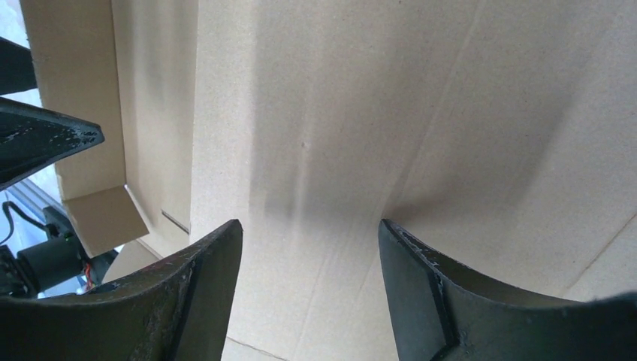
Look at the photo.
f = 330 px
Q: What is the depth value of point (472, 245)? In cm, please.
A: Around 14.7 cm.
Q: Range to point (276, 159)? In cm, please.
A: Estimated at 18.2 cm.
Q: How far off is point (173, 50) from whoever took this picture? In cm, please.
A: 23.6 cm, roughly.
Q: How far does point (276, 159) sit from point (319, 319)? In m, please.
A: Around 0.107 m.
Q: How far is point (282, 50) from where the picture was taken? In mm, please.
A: I'd say 159 mm.
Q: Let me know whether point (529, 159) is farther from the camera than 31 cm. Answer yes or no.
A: No.
